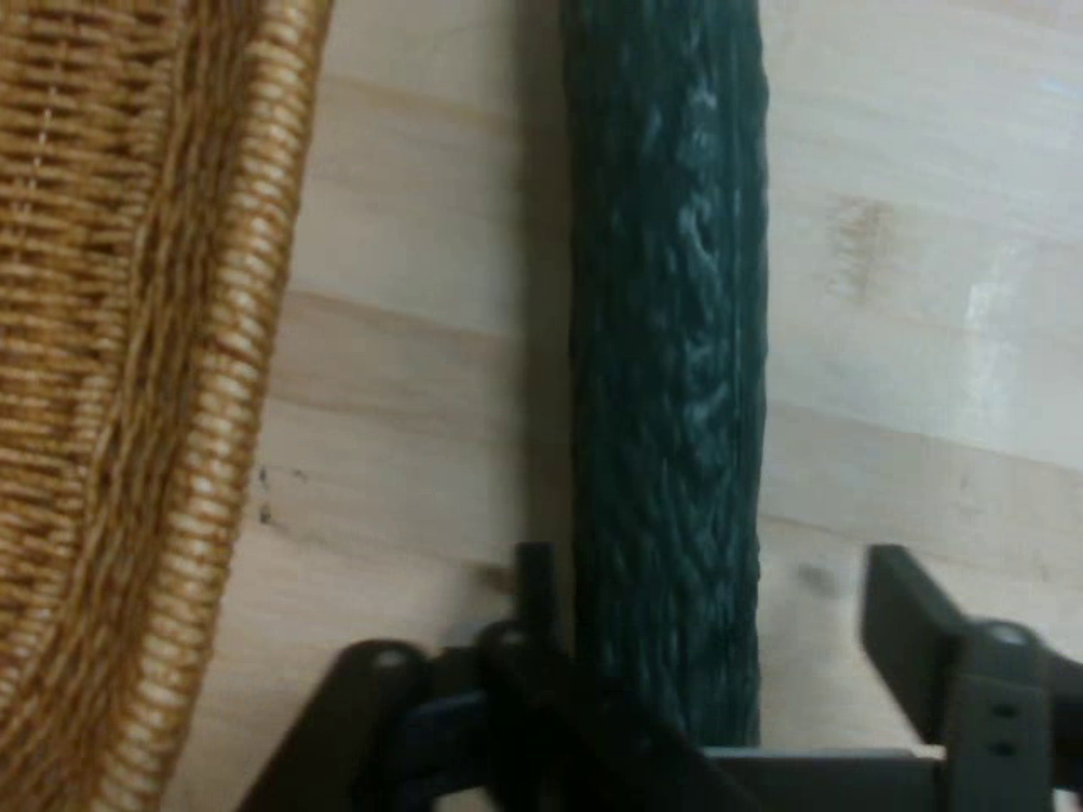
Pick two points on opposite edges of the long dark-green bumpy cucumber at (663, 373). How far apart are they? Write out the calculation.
Physical span ≈ 3.6 cm
Edge pixels: (572, 375), (764, 371)
Span in pixels = √((764 − 572)² + (375 − 371)²) = 192 px
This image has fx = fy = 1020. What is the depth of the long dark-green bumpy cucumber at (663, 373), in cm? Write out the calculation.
Distance = focal length × physical span / span in pixels = 1020 × 3.6 / 192 = 19.1 cm
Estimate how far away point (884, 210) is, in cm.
22.8
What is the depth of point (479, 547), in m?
0.218
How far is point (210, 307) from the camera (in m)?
0.147
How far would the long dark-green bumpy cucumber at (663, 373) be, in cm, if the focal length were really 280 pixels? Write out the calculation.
Distance = focal length × physical span / span in pixels = 280 × 3.6 / 192 = 5.2 cm
